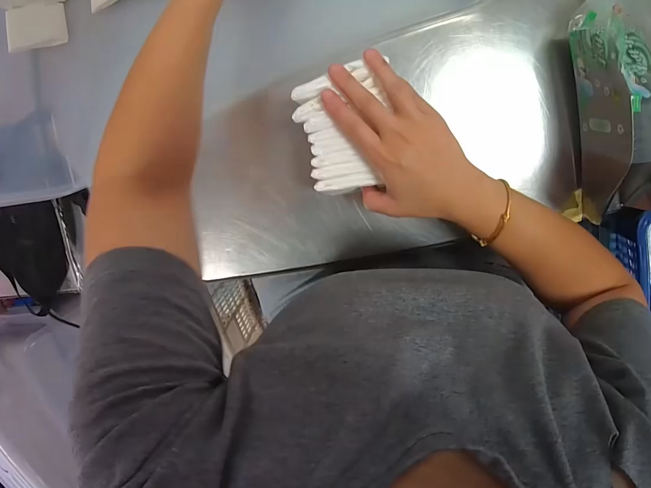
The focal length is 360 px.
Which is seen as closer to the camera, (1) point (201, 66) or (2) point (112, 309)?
(2) point (112, 309)

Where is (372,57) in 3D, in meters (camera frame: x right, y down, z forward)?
(0.042, -0.166, 0.289)

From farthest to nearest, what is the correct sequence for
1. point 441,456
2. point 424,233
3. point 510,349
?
point 424,233, point 510,349, point 441,456

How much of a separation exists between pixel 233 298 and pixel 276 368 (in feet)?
2.637

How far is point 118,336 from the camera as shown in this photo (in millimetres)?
170

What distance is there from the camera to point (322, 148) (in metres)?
0.327

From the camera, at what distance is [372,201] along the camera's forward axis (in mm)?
339

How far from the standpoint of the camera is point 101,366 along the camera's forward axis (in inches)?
6.24

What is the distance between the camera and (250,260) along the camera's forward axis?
0.449 meters

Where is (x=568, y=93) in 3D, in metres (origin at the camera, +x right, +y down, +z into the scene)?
(0.320, -0.190, 0.359)

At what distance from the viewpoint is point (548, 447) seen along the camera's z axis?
146mm

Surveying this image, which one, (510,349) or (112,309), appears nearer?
(112,309)

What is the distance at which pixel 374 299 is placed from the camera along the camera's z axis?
25.0 centimetres

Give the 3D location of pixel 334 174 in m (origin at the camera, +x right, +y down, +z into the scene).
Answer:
(0.008, -0.065, 0.334)

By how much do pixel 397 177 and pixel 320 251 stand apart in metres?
0.165

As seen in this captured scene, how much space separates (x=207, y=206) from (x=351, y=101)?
0.795 ft

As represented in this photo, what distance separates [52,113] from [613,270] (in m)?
0.755

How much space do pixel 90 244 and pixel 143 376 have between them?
11.3 centimetres

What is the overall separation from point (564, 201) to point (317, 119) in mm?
330

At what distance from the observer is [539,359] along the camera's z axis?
19.6 cm

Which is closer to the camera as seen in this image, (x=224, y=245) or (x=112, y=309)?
(x=112, y=309)

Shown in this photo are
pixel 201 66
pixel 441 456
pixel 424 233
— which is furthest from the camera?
pixel 424 233

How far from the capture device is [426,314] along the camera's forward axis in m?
0.245
